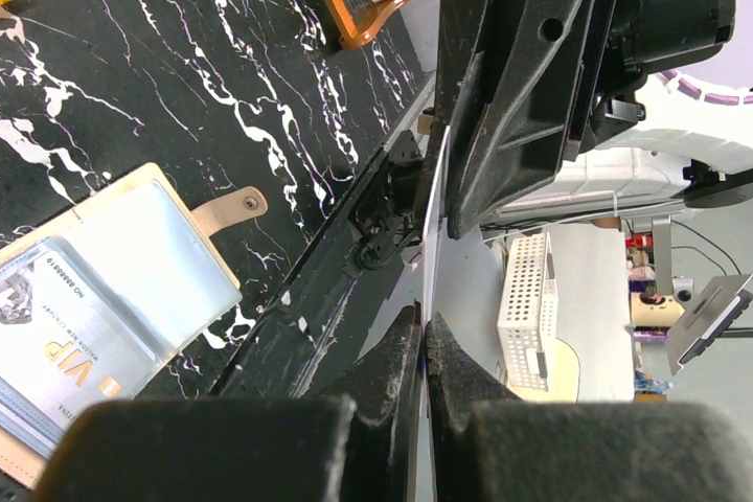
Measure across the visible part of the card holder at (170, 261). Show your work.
Actual size ~ 9.9 cm
Edges: (39, 229), (161, 366)
Size in pixels = sqrt((161 - 39)**2 + (366 - 229)**2) = 183 px
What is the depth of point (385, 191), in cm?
53.5
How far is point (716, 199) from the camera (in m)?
0.468
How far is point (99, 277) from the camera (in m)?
0.245
